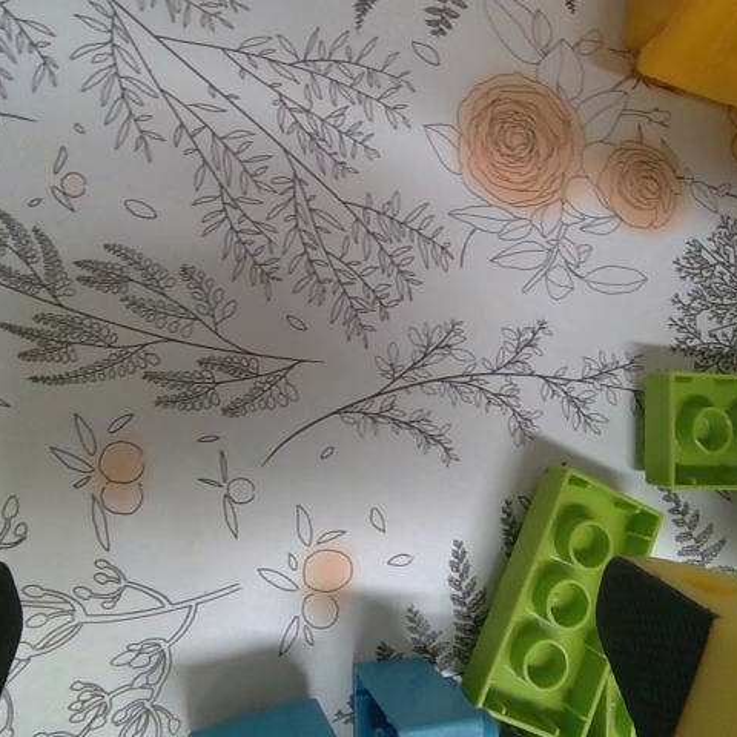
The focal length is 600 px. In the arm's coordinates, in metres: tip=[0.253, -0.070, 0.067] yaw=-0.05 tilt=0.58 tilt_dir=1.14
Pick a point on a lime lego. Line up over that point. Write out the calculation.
Lime lego: pixel (575, 593)
Spot straight below the gripper: (252, 526)
Error right in the image ≈ 0.083 m
Error up in the image ≈ -0.020 m
Image right, in the arm's axes = (cos(yaw), sin(yaw)) = (cos(-0.05), sin(-0.05)) = (0.999, -0.050)
Image up, in the arm's axes = (-sin(yaw), cos(yaw)) = (0.050, 0.999)
Move = error right × image right + error up × image up = 0.083 × (0.999, -0.050) + (-0.020) × (0.050, 0.999) = (0.082, -0.024) m
New position = tip + move = (0.253, -0.070) + (0.082, -0.024) = (0.335, -0.094) m
Distance to move = √(0.082² + (-0.024)²) = 0.085 m
Lined up before moving (within 0.02 m)? 0.085 ≥ 0.02, so no
